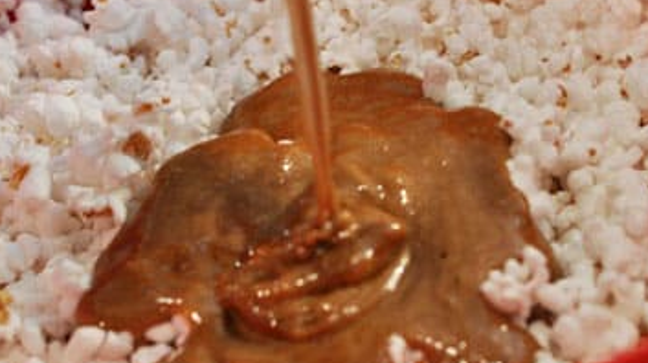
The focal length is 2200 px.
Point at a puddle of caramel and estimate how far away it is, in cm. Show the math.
Pixel: (327, 274)
Edge pixels: (81, 321), (522, 200)
Span in the image = √((522 - 81)² + (321 - 200)²) = 457 px
Actual span ≈ 12.5 cm
Distance from the camera = focal length · actual span / span in the image = 2200 · 12.5 / 457 = 60.2 cm
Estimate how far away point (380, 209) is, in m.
0.61
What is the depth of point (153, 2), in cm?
70.4
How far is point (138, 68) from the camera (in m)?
0.69
